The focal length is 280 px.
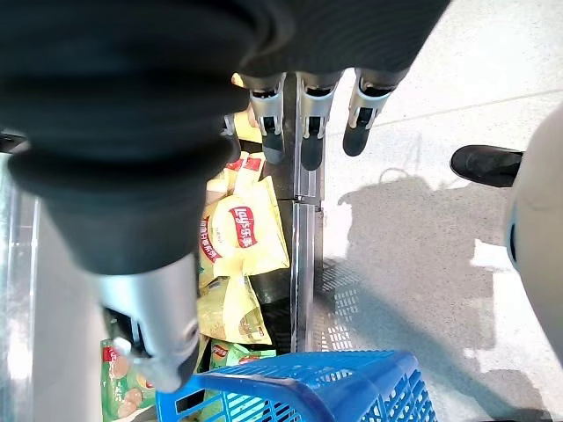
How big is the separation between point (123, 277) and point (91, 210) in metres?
0.018

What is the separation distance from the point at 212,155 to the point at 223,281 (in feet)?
1.593

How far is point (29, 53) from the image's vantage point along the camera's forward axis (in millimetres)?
40

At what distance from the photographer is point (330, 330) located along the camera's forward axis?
25.43 inches

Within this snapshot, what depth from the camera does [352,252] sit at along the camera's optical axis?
2.080 feet

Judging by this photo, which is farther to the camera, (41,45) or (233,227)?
(233,227)

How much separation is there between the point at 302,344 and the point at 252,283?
0.149 m

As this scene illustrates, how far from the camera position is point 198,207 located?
63 mm

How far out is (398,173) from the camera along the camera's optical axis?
0.600m

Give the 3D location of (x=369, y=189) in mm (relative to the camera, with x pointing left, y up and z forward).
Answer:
(-227, 79, 627)

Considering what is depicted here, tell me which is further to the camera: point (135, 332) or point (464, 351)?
point (464, 351)

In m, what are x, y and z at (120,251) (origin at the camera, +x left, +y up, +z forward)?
(0.032, -0.006, 0.059)

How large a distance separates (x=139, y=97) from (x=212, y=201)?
1.611 ft

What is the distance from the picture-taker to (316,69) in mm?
77

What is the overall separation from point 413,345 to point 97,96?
674 millimetres

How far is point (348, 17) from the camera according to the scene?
6.1cm

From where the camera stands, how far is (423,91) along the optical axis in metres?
0.584

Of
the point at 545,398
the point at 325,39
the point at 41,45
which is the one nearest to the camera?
the point at 41,45

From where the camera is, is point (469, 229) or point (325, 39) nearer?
point (325, 39)

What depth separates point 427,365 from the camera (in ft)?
1.836

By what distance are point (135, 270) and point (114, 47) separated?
4.3cm

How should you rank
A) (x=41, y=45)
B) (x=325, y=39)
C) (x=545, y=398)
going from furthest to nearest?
(x=545, y=398), (x=325, y=39), (x=41, y=45)

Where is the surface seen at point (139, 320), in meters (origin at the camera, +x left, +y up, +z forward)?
(0.032, -0.024, 0.069)
